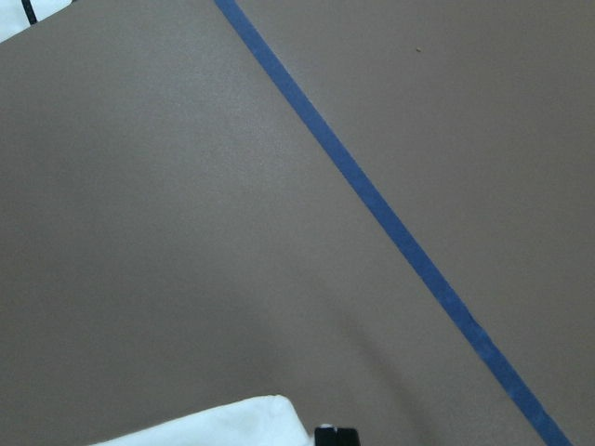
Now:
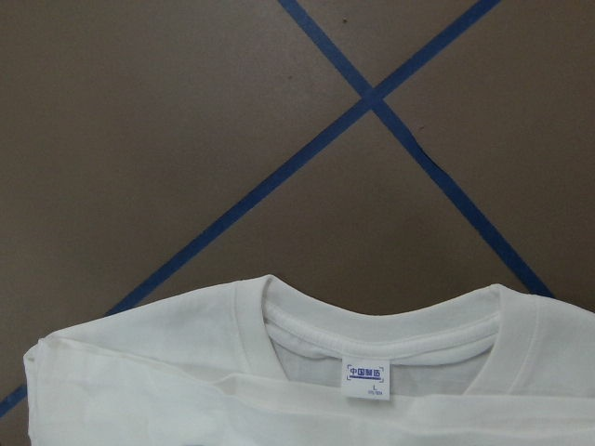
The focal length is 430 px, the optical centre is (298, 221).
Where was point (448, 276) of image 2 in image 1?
out of view
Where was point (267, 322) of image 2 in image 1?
out of view
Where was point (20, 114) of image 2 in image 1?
out of view
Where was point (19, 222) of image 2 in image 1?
out of view
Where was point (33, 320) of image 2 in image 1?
out of view
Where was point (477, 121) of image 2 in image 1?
out of view
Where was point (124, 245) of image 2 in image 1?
out of view
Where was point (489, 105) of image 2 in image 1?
out of view
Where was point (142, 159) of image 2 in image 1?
out of view
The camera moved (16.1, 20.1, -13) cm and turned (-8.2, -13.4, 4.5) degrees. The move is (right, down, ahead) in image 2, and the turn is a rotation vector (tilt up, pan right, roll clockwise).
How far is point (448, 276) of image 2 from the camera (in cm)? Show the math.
Match in image 1: out of view, so can't triangulate
Estimated depth ≈ 27.8 cm
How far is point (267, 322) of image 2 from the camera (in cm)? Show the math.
Match in image 1: out of view, so can't triangulate
Estimated depth ≈ 29.0 cm
